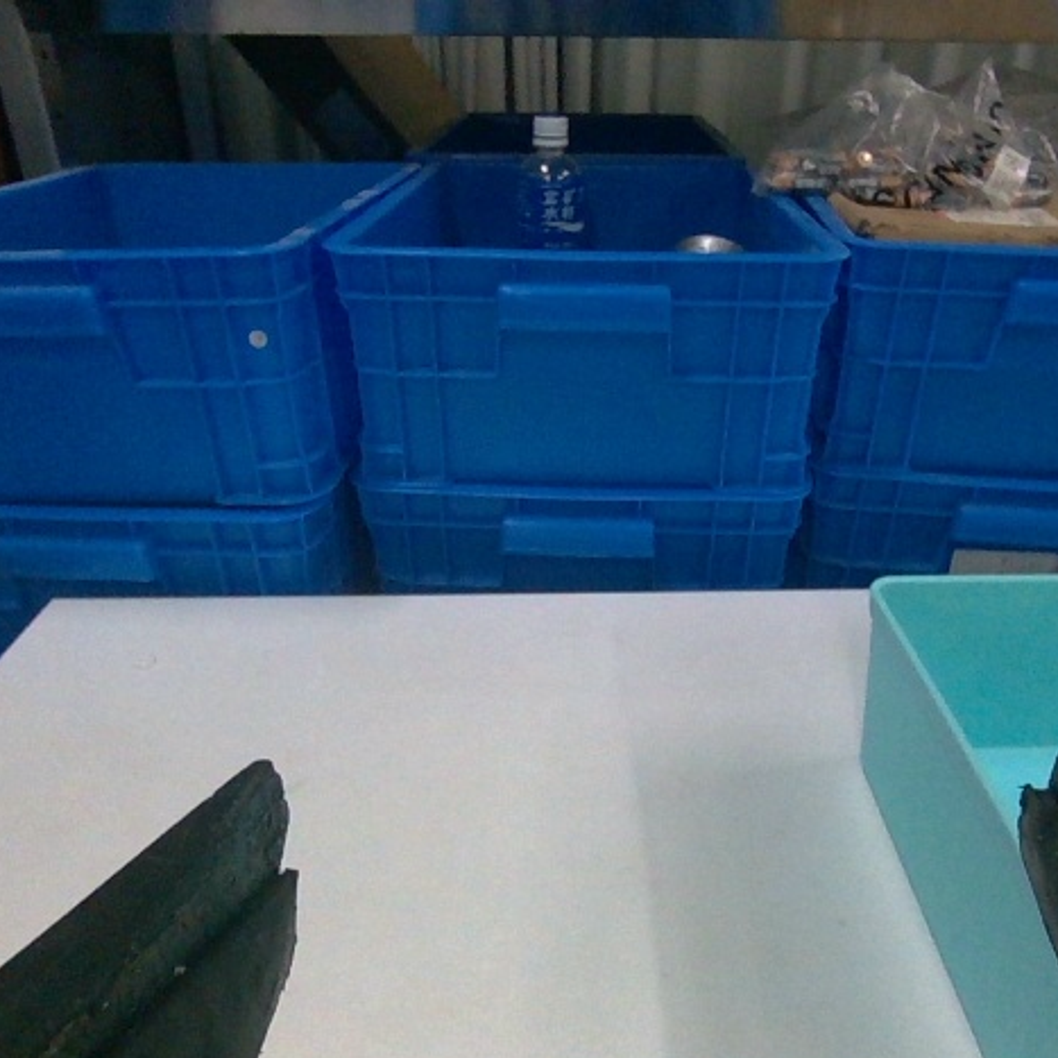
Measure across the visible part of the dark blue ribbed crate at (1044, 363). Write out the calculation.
Real size: about 16.0 cm
Endpoints: (1039, 479), (1050, 248)
Size in the image = sqrt((1050 - 1039)^2 + (479 - 248)^2) = 231 px
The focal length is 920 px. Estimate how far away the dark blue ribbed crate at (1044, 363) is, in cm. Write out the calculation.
Depth = focal length * real size / size in the image = 920 * 16.0 / 231 = 63.7 cm
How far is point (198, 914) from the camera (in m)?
0.083
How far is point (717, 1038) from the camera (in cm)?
33.6
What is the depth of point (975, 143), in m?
0.761
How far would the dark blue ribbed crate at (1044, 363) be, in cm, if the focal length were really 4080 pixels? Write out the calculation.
Depth = focal length * real size / size in the image = 4080 * 16.0 / 231 = 282.6 cm
